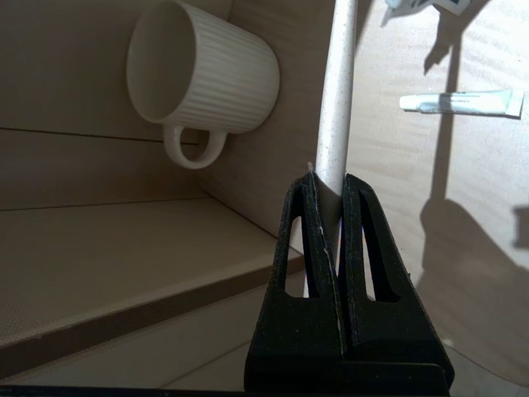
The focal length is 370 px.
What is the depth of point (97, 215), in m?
0.284
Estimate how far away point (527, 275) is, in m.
0.224
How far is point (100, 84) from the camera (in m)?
0.300
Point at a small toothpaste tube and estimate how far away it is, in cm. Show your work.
Position in the image: (461, 102)
Edge pixels: (401, 97), (523, 105)
Apparent size = sqrt((523 - 401)**2 + (105 - 97)**2) = 122 px
Physical size ~ 7.5 cm
Distance = focal length * physical size / apparent size = 370 * 7.5 / 122 = 22.7 cm
